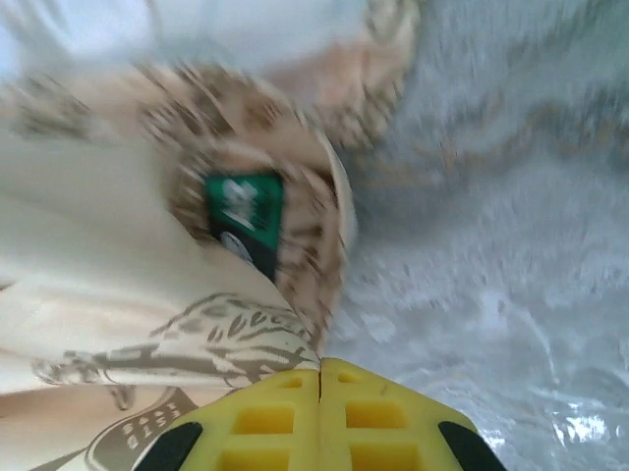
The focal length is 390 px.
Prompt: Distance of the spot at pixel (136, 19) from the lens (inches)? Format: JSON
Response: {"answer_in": 7.8}

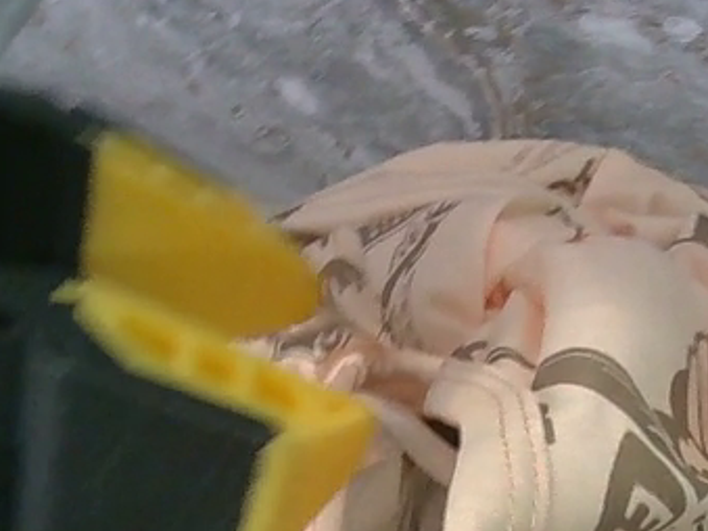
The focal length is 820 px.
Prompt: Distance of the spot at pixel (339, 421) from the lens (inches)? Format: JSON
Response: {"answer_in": 5.7}

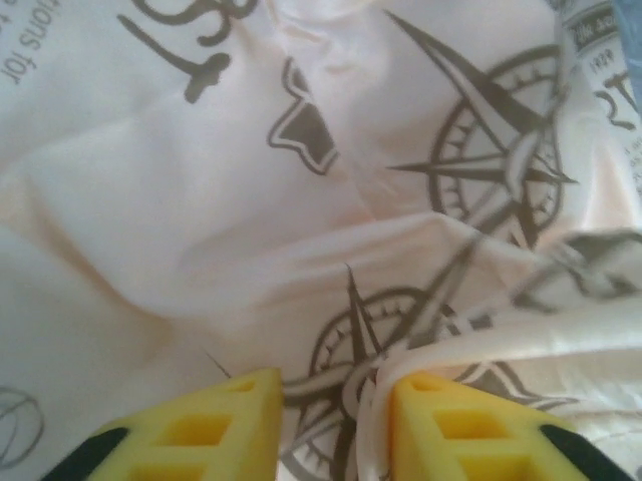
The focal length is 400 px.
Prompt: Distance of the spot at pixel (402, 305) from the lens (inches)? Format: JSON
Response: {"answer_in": 4.7}

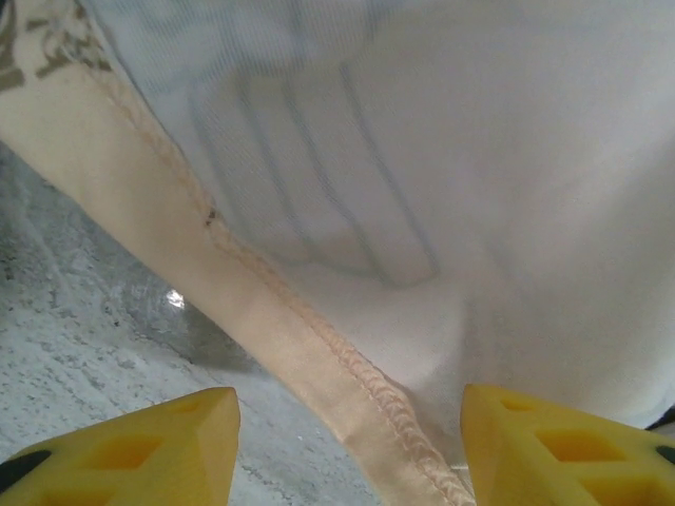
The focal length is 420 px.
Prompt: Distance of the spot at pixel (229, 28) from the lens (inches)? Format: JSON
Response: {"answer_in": 2.9}

